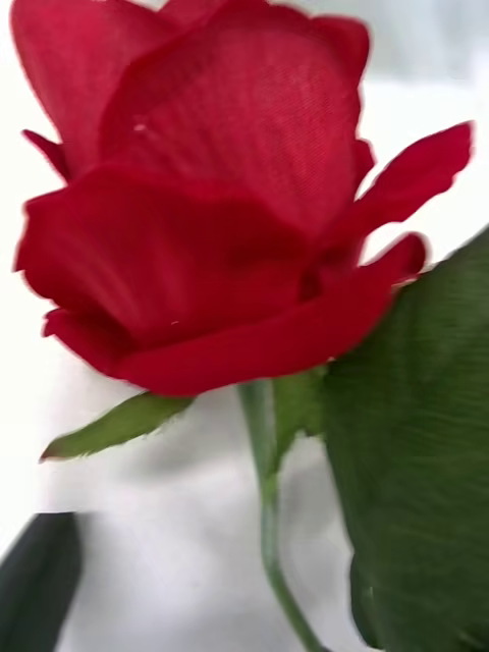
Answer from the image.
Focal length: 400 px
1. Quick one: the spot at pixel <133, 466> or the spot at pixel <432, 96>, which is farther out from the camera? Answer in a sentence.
Depth comparison of the spot at pixel <432, 96> and the spot at pixel <133, 466>: the farther is the spot at pixel <432, 96>.
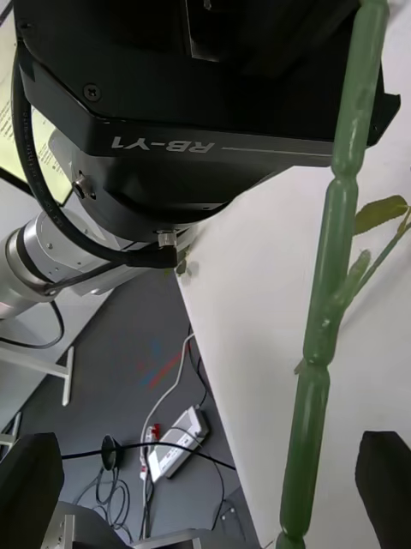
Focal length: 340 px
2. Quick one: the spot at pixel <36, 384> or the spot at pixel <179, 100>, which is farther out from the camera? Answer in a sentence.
Depth comparison of the spot at pixel <179, 100> and the spot at pixel <36, 384>: the farther is the spot at pixel <36, 384>.
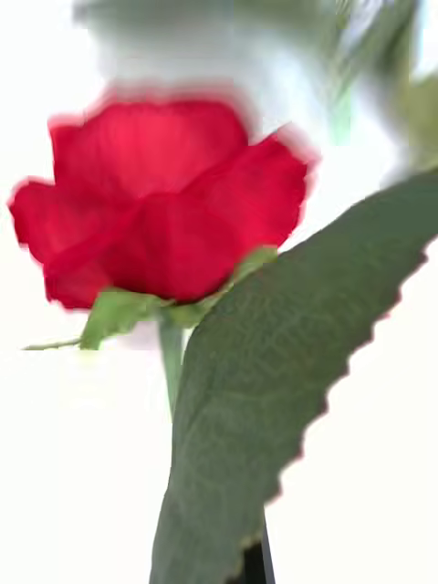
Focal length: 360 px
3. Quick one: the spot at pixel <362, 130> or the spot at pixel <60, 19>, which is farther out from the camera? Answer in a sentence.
Depth comparison of the spot at pixel <60, 19> and the spot at pixel <362, 130>: the farther is the spot at pixel <362, 130>.
